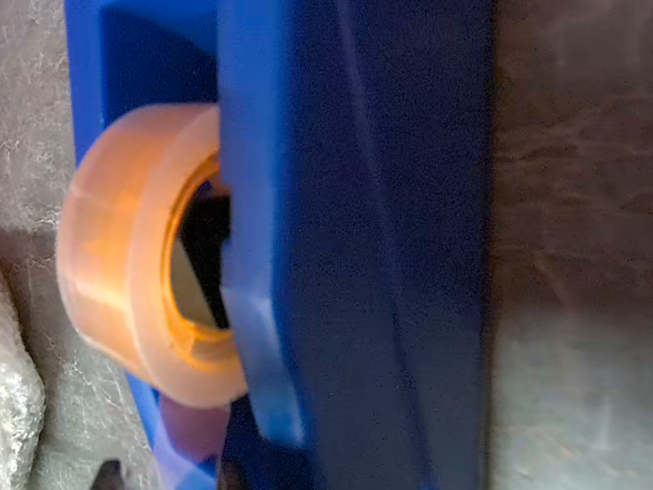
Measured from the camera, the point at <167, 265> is 3.1 in away.
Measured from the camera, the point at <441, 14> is 4.1 in away.
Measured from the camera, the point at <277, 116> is 3.0 in away.
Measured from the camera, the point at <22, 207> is 10.1 in away.
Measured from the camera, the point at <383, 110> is 3.7 in away.
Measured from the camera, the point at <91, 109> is 3.9 in away.
